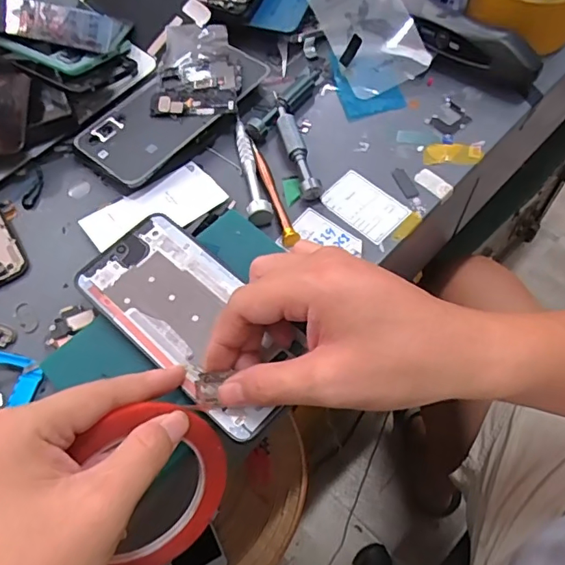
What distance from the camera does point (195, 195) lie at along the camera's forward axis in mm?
391

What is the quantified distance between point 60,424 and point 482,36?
1.351 feet

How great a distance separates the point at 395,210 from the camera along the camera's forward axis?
1.238 feet

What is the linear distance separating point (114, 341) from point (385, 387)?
17.5cm

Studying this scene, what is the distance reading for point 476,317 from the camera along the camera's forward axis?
0.26 m

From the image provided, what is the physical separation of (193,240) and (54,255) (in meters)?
0.11

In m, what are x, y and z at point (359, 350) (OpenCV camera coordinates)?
(0.036, 0.032, 0.234)

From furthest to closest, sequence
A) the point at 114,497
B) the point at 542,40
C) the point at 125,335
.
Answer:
1. the point at 542,40
2. the point at 125,335
3. the point at 114,497

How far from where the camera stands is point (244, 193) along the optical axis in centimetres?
38.6

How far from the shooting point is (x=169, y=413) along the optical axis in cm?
26.8

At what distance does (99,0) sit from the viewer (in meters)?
0.49

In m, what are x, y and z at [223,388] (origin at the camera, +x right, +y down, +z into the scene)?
(-0.033, 0.059, 0.278)

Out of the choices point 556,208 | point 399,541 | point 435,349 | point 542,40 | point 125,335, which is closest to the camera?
point 435,349

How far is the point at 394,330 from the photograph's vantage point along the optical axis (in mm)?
234

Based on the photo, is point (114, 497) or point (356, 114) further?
point (356, 114)

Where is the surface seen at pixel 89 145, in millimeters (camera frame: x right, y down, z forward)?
(-150, -106, 403)

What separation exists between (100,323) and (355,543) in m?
0.79

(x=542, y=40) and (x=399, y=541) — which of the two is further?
(x=399, y=541)

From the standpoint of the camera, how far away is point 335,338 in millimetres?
240

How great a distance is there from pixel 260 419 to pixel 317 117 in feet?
0.86

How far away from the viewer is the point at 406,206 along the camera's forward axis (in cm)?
38.0

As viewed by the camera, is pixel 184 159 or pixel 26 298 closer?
pixel 26 298

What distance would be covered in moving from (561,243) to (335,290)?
1.16 m
